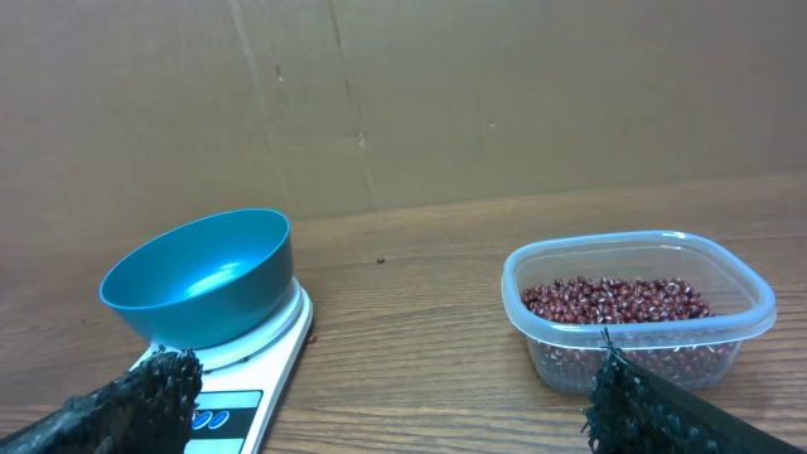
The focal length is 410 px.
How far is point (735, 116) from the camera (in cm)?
51.9
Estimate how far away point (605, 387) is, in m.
0.094
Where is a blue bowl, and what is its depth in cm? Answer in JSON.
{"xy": [222, 296], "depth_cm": 31.5}
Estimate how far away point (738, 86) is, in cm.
50.4
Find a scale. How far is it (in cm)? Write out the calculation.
Pixel: (250, 365)
Endpoints: (202, 349), (286, 386)
Size in the image = √((286 - 202)² + (386 - 349)²) = 92 px
True size ≈ 7.9 cm
Distance = focal length · true size / size in the image = 410 · 7.9 / 92 = 35.2 cm
